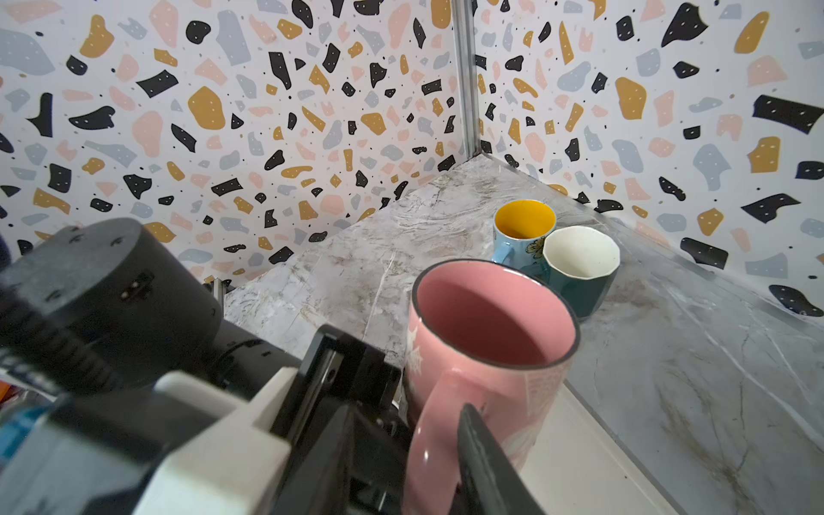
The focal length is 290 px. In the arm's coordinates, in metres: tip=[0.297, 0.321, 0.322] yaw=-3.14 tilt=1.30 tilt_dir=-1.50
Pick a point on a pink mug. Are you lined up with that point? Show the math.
Pink mug: pixel (526, 392)
Where the gripper would land if it went straight down: below the image
Offset right in the image ≈ 0.042 m
Offset up in the image ≈ 0.007 m
Image right, in the arm's axes = (cos(yaw), sin(yaw)) = (cos(-3.14), sin(-3.14)) = (-1.000, -0.002)
Image up, in the arm's axes = (-sin(yaw), cos(yaw)) = (0.002, -1.000)
Move = offset right × image right + offset up × image up = 0.042 × (-1.000, -0.002) + 0.007 × (0.002, -1.000) = (-0.042, -0.007) m
Target = tip + move = (0.297, 0.321) + (-0.042, -0.007) = (0.255, 0.314) m
Length of the move = √((-0.042)² + (-0.007)²) = 0.043 m
Lined up (within 0.02 m)? 0.043 ≥ 0.02, so no
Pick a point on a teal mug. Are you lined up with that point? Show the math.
Teal mug: pixel (584, 290)
Where the gripper would land if it went straight down: below the image
Offset right in the image ≈ 0.176 m
Offset up in the image ≈ 0.191 m
Image right, in the arm's axes = (cos(yaw), sin(yaw)) = (cos(-3.14), sin(-3.14)) = (-1.000, -0.002)
Image up, in the arm's axes = (-sin(yaw), cos(yaw)) = (0.002, -1.000)
Move = offset right × image right + offset up × image up = 0.176 × (-1.000, -0.002) + 0.191 × (0.002, -1.000) = (-0.176, -0.191) m
Target = tip + move = (0.297, 0.321) + (-0.176, -0.191) = (0.121, 0.130) m
Length of the move = √((-0.176)² + (-0.191)²) = 0.260 m
Lined up (within 0.02 m)? 0.260 ≥ 0.02, so no
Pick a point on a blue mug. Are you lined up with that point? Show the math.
Blue mug: pixel (507, 249)
Where the gripper would land if it went straight down: below the image
Offset right in the image ≈ 0.105 m
Offset up in the image ≈ 0.262 m
Image right, in the arm's axes = (cos(yaw), sin(yaw)) = (cos(-3.14), sin(-3.14)) = (-1.000, -0.002)
Image up, in the arm's axes = (-sin(yaw), cos(yaw)) = (0.002, -1.000)
Move = offset right × image right + offset up × image up = 0.105 × (-1.000, -0.002) + 0.262 × (0.002, -1.000) = (-0.104, -0.262) m
Target = tip + move = (0.297, 0.321) + (-0.104, -0.262) = (0.193, 0.059) m
Length of the move = √((-0.104)² + (-0.262)²) = 0.282 m
Lined up (within 0.02 m)? 0.282 ≥ 0.02, so no
